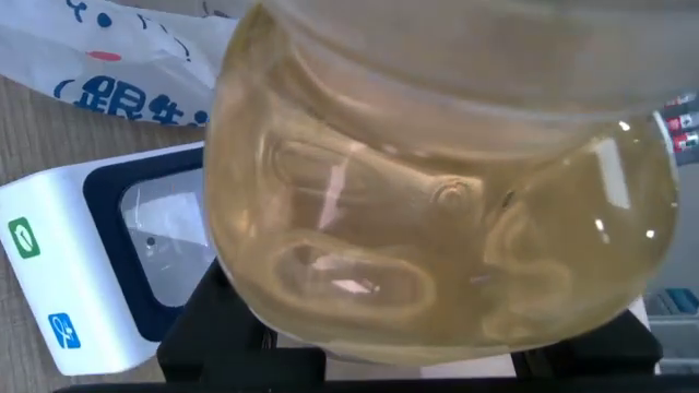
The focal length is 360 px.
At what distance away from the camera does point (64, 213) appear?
0.135 metres

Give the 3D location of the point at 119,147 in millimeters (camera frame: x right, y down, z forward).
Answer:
(-137, -28, 211)

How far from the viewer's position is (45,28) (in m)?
0.128

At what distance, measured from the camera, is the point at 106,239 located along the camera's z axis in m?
0.141

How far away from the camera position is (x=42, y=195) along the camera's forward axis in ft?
0.448

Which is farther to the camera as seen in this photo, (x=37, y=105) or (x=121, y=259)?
(x=37, y=105)

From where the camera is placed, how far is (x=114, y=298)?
0.137m

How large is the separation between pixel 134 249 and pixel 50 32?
0.289ft

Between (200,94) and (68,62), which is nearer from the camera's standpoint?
(68,62)

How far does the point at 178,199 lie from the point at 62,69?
0.258ft

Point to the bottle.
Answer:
(459, 207)

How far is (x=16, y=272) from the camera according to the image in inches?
5.86

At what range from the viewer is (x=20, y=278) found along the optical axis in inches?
5.85

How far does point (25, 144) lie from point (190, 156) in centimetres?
8.2

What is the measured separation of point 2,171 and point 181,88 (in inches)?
3.61

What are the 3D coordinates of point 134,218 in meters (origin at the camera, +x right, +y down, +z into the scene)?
(-0.094, 0.011, 0.156)

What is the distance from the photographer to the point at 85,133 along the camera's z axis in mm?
197

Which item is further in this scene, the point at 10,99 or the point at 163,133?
the point at 163,133
